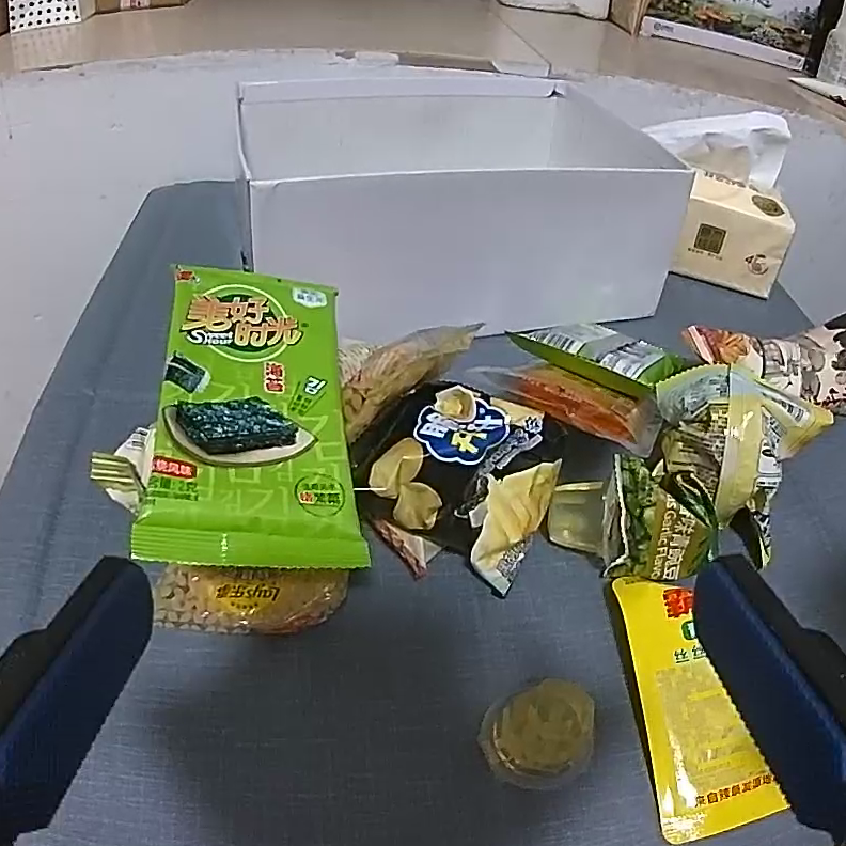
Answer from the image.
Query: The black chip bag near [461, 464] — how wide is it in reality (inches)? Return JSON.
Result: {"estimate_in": 3.4}
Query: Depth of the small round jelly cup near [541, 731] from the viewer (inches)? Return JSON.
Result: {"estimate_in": 8.9}
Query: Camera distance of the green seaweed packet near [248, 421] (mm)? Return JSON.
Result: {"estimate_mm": 232}
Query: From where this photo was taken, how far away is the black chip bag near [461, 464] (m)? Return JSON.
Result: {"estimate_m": 0.264}
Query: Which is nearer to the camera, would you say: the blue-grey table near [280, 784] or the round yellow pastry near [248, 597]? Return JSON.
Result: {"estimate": "blue-grey table"}
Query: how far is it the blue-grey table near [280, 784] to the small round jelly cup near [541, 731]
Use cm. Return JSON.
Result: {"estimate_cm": 10.2}
